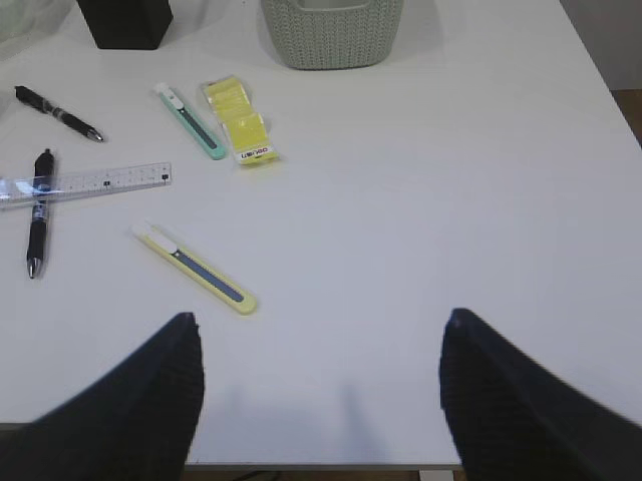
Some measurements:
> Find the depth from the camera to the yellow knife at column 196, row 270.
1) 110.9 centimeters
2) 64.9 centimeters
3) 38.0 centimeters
3)
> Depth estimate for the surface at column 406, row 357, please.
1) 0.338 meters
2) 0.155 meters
1)
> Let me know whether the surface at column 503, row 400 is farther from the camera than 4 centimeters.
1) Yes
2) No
1)
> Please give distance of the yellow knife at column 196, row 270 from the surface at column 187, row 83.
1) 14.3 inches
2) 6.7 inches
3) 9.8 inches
3)
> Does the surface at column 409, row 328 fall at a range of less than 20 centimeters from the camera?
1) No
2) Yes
1)
